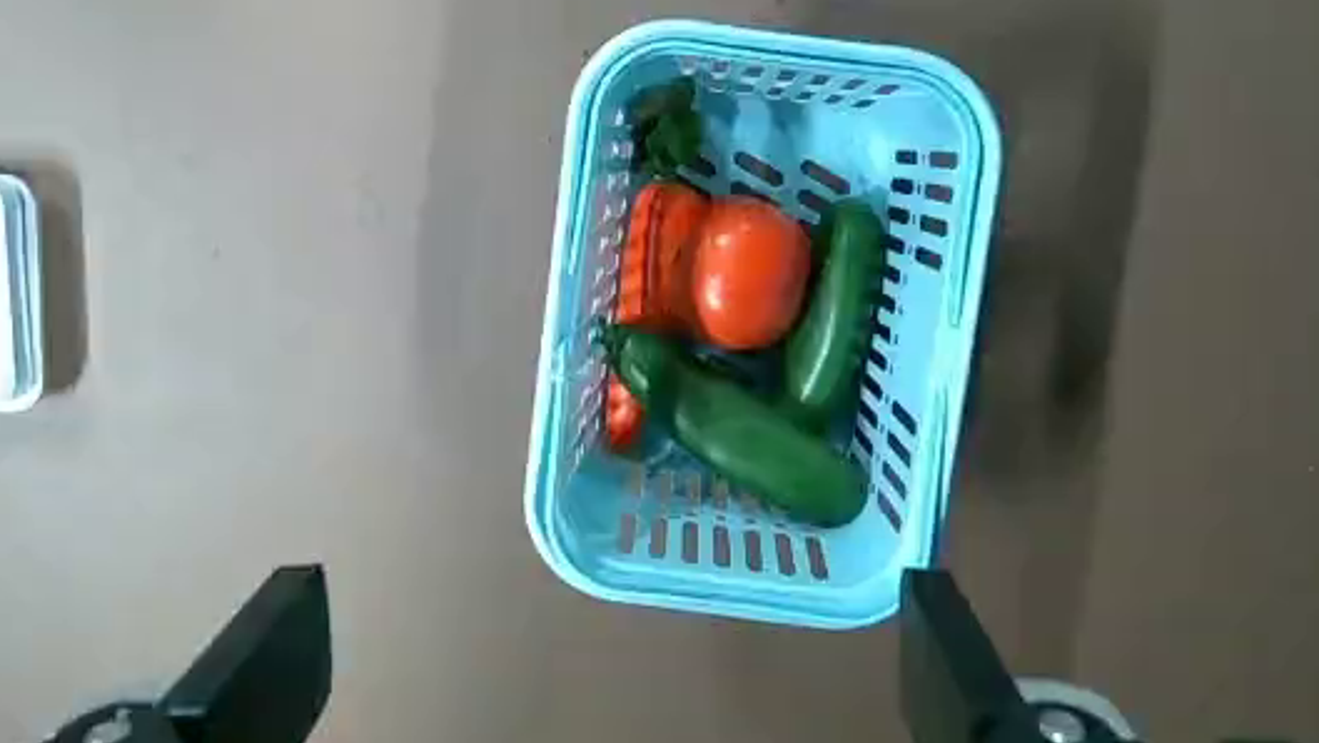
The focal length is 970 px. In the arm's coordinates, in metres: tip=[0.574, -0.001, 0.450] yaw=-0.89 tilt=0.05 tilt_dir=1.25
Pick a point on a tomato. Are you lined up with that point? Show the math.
Tomato: pixel (746, 273)
Going straight down, the gripper lands at: (680, 281)
Offset right in the image ≈ 0.037 m
Offset up in the image ≈ 0.009 m
Image right, in the arm's axes = (cos(yaw), sin(yaw)) = (cos(-0.89), sin(-0.89)) = (0.629, -0.777)
Image up, in the arm's axes = (-sin(yaw), cos(yaw)) = (0.777, 0.629)
Move = offset right × image right + offset up × image up = 0.037 × (0.629, -0.777) + 0.009 × (0.777, 0.629) = (0.030, -0.023) m
Goal = tip + move = (0.574, -0.001) + (0.030, -0.023) = (0.604, -0.024) m
Distance to move = √(0.030² + (-0.023)²) = 0.038 m
Lined up (within 0.02 m)? 0.038 ≥ 0.02, so no
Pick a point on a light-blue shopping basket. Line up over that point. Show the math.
Light-blue shopping basket: pixel (784, 48)
Going straight down, the gripper lands at: (680, 281)
Offset right in the image ≈ 0.049 m
Offset up in the image ≈ 0.120 m
Image right, in the arm's axes = (cos(yaw), sin(yaw)) = (cos(-0.89), sin(-0.89)) = (0.629, -0.777)
Image up, in the arm's axes = (-sin(yaw), cos(yaw)) = (0.777, 0.629)
Move = offset right × image right + offset up × image up = 0.049 × (0.629, -0.777) + 0.120 × (0.777, 0.629) = (0.124, 0.037) m
Goal = tip + move = (0.574, -0.001) + (0.124, 0.037) = (0.698, 0.036) m
Distance to move = √(0.124² + 0.037²) = 0.129 m
Lined up to begin with (within 0.02 m)? 0.129 ≥ 0.02, so no
